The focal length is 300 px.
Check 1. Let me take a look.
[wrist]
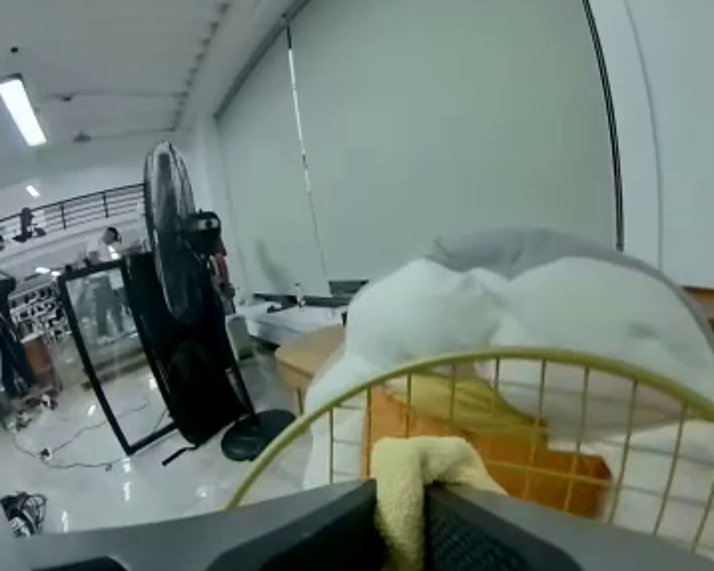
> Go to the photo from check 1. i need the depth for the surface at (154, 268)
The camera is 5.0 feet from the surface at (154, 268).
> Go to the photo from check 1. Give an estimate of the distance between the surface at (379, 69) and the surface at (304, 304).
My estimate is 5.7 feet.
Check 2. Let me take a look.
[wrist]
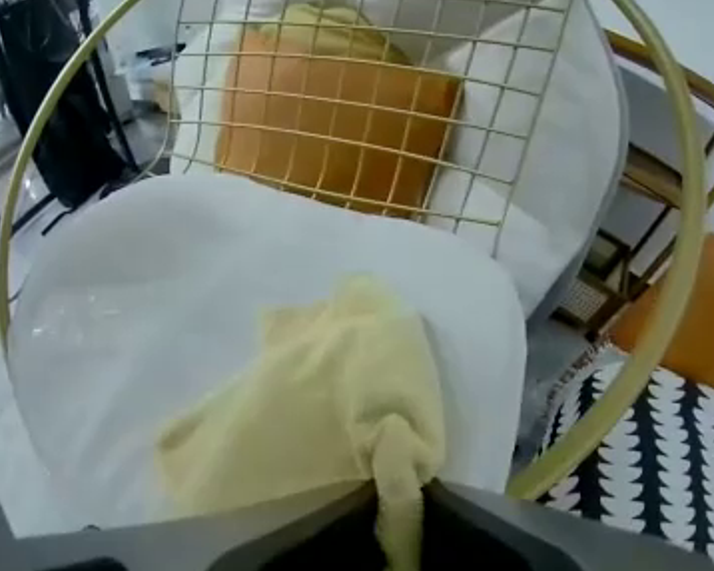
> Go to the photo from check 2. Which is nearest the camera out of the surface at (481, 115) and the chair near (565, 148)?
The chair near (565, 148).
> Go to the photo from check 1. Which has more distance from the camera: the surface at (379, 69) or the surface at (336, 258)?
That would be the surface at (336, 258).
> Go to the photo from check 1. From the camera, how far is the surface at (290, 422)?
I'd estimate 4.9 feet.
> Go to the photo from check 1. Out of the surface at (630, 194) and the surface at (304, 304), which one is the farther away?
Looks like the surface at (304, 304).
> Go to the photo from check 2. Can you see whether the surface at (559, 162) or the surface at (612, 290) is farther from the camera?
The surface at (612, 290) is further.
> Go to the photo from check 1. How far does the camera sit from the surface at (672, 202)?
About 1.6 feet from the camera.
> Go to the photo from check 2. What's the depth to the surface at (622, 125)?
It's roughly 0.8 feet from the lens.
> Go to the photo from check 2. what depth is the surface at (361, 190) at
1.5 feet, roughly.
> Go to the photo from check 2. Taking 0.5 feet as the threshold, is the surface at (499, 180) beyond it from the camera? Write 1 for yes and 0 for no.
1
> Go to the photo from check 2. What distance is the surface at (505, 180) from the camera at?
Around 1.2 feet.
